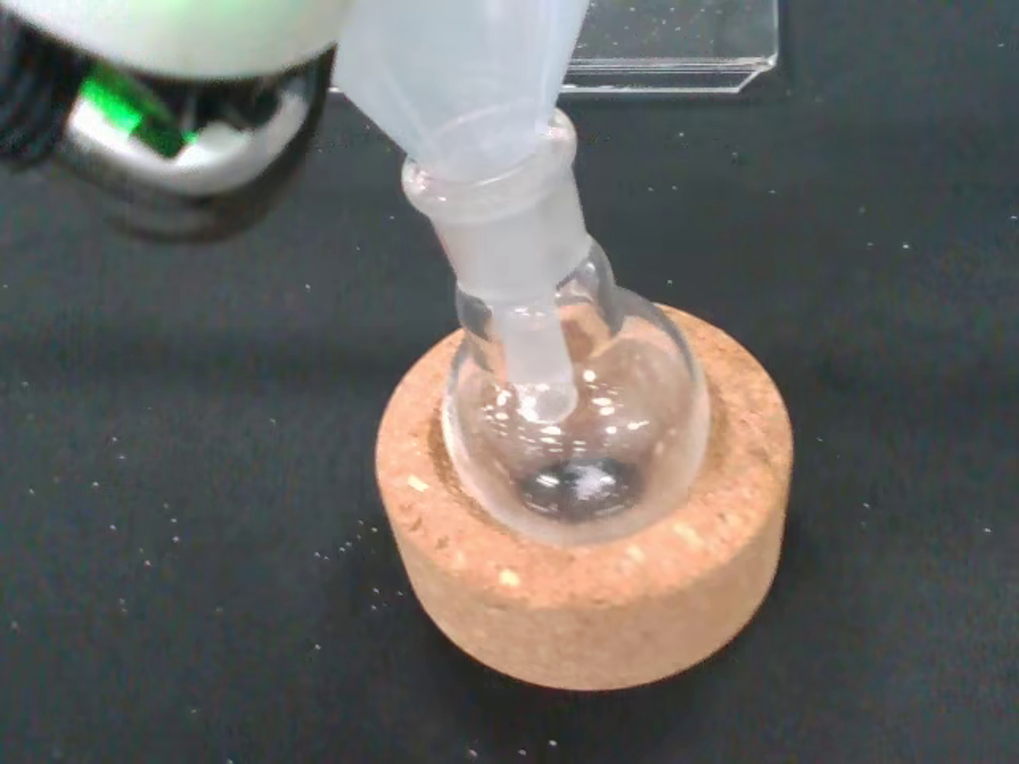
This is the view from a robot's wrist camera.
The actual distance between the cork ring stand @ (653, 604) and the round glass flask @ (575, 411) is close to 3.5 cm.
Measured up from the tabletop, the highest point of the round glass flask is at 9.3 cm.
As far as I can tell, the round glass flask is 16.6 cm from the camera.
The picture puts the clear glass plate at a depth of 34.1 cm.
